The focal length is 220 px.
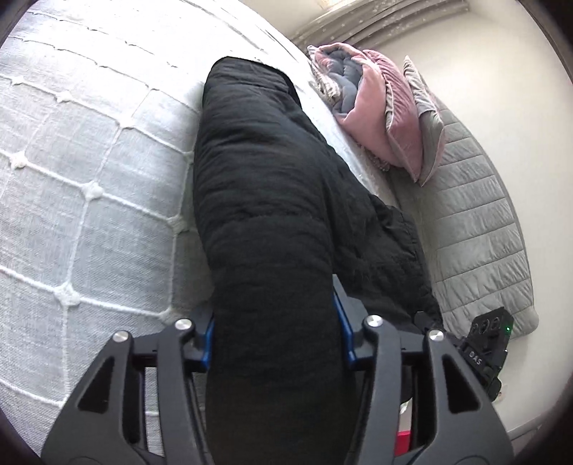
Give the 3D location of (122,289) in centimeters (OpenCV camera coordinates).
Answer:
(-9.2, 3.6, 10.3)

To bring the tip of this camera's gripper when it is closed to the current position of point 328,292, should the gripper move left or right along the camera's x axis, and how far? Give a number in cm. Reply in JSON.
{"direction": "right", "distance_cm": 2.4}

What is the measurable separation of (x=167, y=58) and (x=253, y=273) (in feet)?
0.931

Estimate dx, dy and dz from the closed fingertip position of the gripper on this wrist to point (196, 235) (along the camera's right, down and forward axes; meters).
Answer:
(-0.061, -0.030, 0.027)

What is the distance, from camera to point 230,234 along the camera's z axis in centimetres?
10.1

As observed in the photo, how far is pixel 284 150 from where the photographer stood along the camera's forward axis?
130 mm

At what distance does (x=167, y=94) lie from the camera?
0.177 metres

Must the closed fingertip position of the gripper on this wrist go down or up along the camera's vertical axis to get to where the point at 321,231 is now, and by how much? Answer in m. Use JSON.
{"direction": "up", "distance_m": 0.033}

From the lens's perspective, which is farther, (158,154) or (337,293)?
(158,154)

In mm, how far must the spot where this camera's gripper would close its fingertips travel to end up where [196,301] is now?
58

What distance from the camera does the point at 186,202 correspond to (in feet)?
0.527

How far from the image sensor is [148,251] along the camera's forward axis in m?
0.125

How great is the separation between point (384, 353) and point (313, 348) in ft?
0.102

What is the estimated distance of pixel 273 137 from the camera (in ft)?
0.434

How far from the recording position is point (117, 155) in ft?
0.406

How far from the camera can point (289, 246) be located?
10.0cm

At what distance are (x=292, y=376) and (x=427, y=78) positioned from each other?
6.484 feet

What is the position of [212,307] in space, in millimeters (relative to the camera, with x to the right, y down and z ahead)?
(-30, 36, 92)

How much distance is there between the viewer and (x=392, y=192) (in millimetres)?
971

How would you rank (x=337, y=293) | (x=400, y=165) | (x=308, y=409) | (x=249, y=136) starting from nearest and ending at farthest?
(x=308, y=409) < (x=337, y=293) < (x=249, y=136) < (x=400, y=165)

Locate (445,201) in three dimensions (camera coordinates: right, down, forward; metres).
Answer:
(0.783, -0.125, 0.810)

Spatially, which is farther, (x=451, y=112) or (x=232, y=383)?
(x=451, y=112)

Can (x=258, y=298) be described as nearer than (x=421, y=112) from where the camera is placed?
Yes

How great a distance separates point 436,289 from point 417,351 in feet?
2.985

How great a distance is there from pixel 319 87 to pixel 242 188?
0.876 metres

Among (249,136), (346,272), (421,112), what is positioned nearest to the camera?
(249,136)

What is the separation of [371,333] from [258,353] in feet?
0.149
